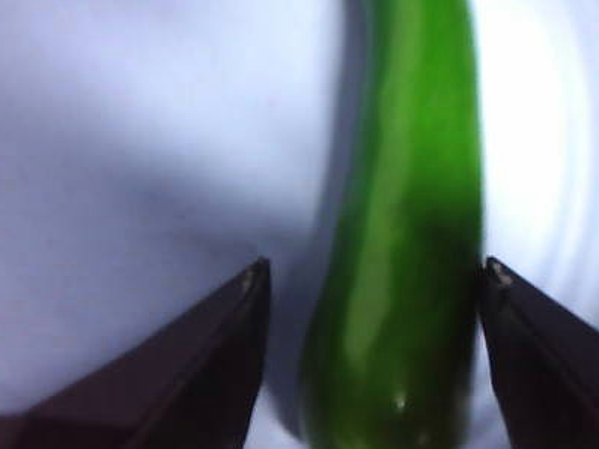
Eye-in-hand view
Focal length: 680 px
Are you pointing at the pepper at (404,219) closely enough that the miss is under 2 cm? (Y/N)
Y
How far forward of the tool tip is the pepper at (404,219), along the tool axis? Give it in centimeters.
Approximately 1.5 cm
